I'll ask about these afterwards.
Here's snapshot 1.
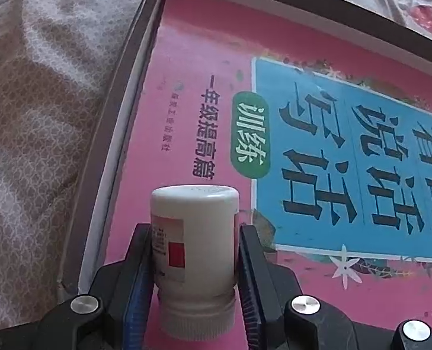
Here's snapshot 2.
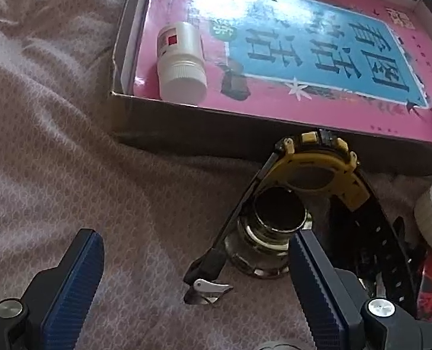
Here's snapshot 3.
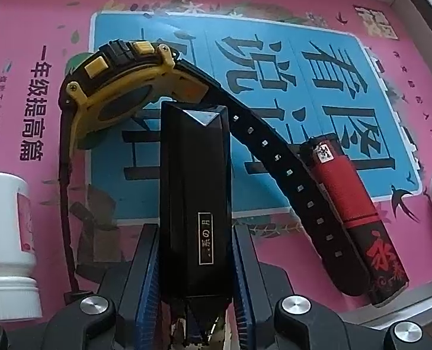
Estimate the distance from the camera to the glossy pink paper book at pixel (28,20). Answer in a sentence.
Looking through the camera, the glossy pink paper book at pixel (28,20) is about 158 millimeters away.
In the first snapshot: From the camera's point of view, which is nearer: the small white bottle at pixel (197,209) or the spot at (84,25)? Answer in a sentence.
The nearer to the camera, of the small white bottle at pixel (197,209) and the spot at (84,25), is the small white bottle at pixel (197,209).
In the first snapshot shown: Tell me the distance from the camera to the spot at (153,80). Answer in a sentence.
Along the camera's viewing axis, the spot at (153,80) is 174 millimeters out.
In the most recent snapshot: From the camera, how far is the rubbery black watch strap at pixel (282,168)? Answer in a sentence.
From the lens, the rubbery black watch strap at pixel (282,168) is about 145 millimeters away.
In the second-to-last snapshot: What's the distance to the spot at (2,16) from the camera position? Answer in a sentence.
Along the camera's viewing axis, the spot at (2,16) is 217 millimeters out.
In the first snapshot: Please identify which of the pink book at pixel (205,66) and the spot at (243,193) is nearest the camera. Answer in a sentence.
Measured from the camera, the closer of the pink book at pixel (205,66) and the spot at (243,193) is the spot at (243,193).
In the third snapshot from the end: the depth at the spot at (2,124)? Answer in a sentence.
The distance from the camera to the spot at (2,124) is 143 millimeters.
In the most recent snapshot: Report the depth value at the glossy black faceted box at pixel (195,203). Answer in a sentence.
The estimated depth of the glossy black faceted box at pixel (195,203) from the camera is 105 millimeters.
